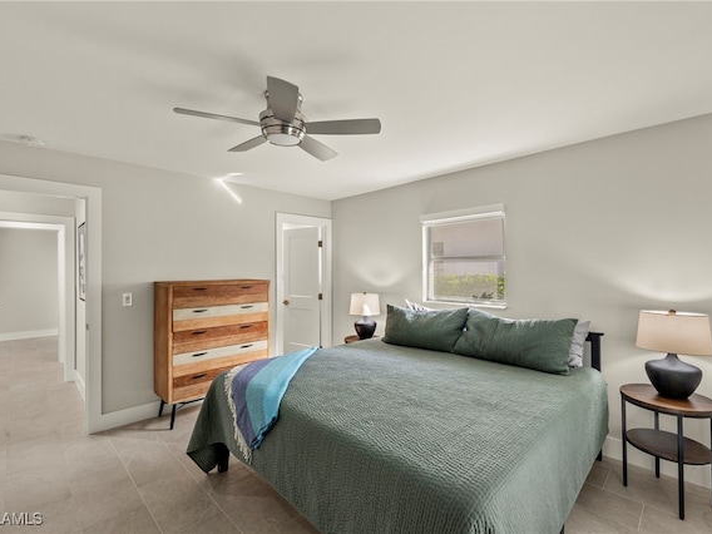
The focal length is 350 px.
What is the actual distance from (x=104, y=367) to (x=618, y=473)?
14.1 ft

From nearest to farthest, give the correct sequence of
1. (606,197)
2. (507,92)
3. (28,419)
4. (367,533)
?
(367,533) < (507,92) < (606,197) < (28,419)

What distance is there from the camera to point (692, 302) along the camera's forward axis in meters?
2.35

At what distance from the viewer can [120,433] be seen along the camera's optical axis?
309 cm

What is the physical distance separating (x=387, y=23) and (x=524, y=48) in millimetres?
684

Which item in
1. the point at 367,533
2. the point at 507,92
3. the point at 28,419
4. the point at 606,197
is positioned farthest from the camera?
the point at 28,419

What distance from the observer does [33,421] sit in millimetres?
3256

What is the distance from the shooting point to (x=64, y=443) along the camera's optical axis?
2.88 m

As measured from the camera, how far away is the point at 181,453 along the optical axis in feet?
9.02

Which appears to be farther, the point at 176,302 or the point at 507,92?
the point at 176,302

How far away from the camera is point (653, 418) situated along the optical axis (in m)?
2.50

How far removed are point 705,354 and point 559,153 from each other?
1771 millimetres

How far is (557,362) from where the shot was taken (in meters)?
2.34

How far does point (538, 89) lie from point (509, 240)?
5.06ft

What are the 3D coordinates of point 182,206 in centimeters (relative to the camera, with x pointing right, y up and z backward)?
(-184, 64, -366)

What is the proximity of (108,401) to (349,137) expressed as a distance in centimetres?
321

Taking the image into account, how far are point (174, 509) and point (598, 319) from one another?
3260 mm

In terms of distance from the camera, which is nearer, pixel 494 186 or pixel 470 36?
pixel 470 36

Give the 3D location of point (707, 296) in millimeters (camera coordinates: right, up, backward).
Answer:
(2345, -196, -2292)

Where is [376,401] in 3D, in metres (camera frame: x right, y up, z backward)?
(0.11, -0.72, -1.83)

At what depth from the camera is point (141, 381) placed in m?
3.39

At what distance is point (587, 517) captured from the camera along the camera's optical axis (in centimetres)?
202

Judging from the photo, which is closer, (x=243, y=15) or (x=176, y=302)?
(x=243, y=15)
